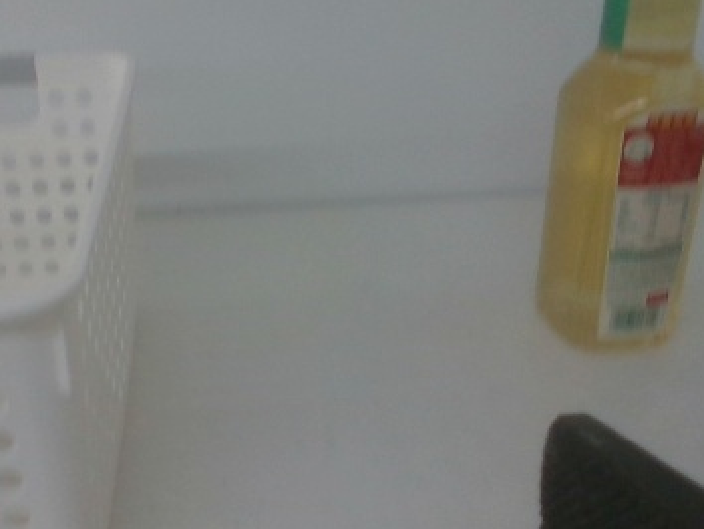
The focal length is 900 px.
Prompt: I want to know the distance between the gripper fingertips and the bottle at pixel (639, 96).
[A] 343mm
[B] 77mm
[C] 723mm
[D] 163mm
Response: A

